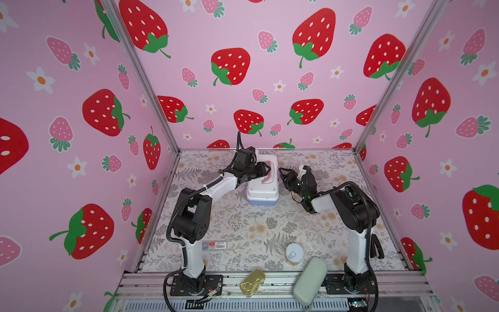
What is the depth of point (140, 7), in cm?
71.6
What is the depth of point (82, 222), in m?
0.60
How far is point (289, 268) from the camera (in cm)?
79.8
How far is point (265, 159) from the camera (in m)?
1.01
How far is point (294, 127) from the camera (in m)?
1.16
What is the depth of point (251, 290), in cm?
71.8
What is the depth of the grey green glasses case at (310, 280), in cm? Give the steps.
Actual size ≈ 18.7 cm
Edge pixels: (299, 303), (321, 258)
Apparent size = √((321 − 299)² + (303 − 258)²) = 50 px
Focal length ≈ 190 px
Distance = focal length × actual size ÷ apparent size = 190 × 18.7 ÷ 50 = 71.1 cm
